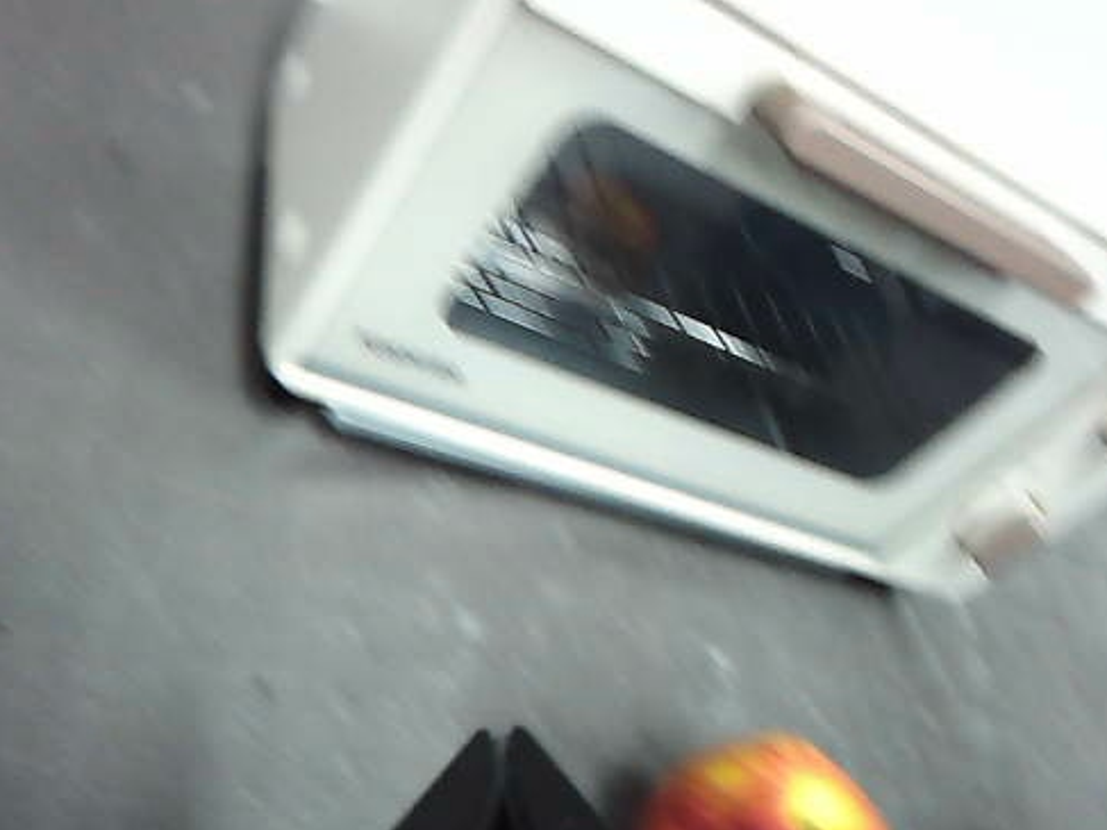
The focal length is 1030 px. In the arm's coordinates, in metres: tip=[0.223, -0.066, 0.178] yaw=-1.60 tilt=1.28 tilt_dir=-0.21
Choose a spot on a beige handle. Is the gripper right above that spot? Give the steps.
Beige handle: at (828, 144)
Where the gripper would land: below the picture
Error right in the picture ≈ 0.079 m
Error up in the picture ≈ 0.205 m
Picture right, in the arm's axes = (cos(yaw), sin(yaw)) = (cos(-1.60), sin(-1.60)) = (-0.029, -1.000)
Picture up, in the arm's axes = (-sin(yaw), cos(yaw)) = (1.000, -0.029)
Move = error right * picture right + error up * picture up = 0.079 * (-0.029, -1.000) + 0.205 * (1.000, -0.029) = (0.203, -0.085) m
Target = tip + move = (0.223, -0.066) + (0.203, -0.085) = (0.426, -0.151) m
Distance to move = sqrt(0.203^2 + (-0.085)^2) = 0.220 m
Lined up (within 0.02 m)? 0.220 >= 0.02, so no
